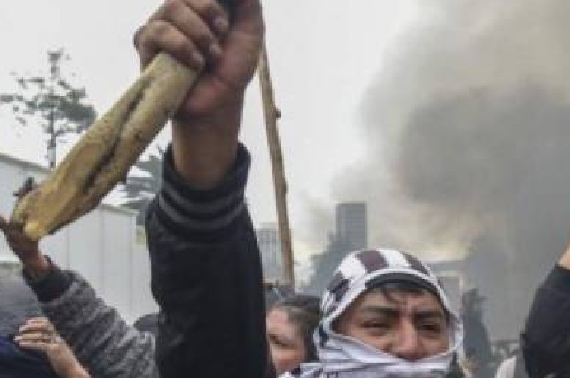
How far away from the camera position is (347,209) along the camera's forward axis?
3087cm

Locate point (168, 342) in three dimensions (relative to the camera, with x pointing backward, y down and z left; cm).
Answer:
(-155, 22, 16)

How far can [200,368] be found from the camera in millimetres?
1545

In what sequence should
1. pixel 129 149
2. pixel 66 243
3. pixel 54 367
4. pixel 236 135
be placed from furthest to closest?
1. pixel 66 243
2. pixel 54 367
3. pixel 236 135
4. pixel 129 149

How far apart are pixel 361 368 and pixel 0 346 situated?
6.43 ft

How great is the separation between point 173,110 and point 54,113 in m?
28.6

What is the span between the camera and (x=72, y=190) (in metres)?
1.17

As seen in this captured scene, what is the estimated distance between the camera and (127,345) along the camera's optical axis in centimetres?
337

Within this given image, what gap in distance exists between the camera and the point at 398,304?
6.28 feet

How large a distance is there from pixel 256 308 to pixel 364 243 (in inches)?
1136

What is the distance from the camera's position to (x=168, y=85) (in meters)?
1.26

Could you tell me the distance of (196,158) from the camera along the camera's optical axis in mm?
1437

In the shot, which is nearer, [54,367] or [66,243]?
[54,367]

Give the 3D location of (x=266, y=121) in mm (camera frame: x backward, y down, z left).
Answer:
(-4303, -263, 70)

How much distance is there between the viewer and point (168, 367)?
5.09ft

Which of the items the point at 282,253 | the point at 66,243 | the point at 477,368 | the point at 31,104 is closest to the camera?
the point at 282,253

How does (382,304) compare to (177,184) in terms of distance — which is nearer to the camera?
(177,184)

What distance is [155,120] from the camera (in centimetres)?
123

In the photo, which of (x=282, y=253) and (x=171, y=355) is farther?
(x=282, y=253)

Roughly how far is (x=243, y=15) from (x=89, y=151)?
31 cm

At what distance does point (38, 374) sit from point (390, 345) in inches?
75.1

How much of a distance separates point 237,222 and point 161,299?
15 centimetres

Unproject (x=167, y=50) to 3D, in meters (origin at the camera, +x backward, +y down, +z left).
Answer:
(-1.27, -0.16, 0.13)
